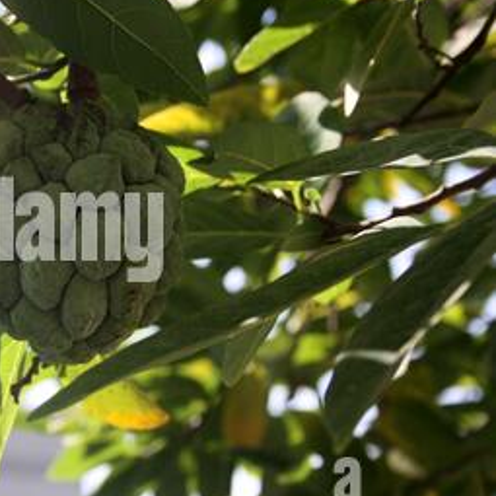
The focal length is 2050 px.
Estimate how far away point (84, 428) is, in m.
1.230
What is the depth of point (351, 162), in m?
0.622
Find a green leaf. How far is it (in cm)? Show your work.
Pixel: (238, 314)
Opposite edges: (32, 415), (432, 228)
Size in the image = √((432 − 32)² + (415 − 228)²) = 442 px
Physical size ≈ 13.1 cm
Distance from the camera = focal length × physical size / size in the image = 2050 × 13.1 / 442 = 60.8 cm
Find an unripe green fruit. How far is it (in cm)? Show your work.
Pixel: (59, 284)
Opposite edges: (47, 104), (86, 360)
Size in the image = √((86 − 47)² + (360 − 104)²) = 259 px
Physical size ≈ 7.9 cm
Distance from the camera = focal length × physical size / size in the image = 2050 × 7.9 / 259 = 62.5 cm
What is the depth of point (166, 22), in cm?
63.1
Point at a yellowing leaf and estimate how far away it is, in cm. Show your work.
Pixel: (214, 111)
Opposite edges: (144, 127), (283, 96)
Size in the image = √((283 − 144)² + (127 − 96)²) = 142 px
Physical size ≈ 6.5 cm
Distance from the camera = focal length × physical size / size in the image = 2050 × 6.5 / 142 = 93.8 cm
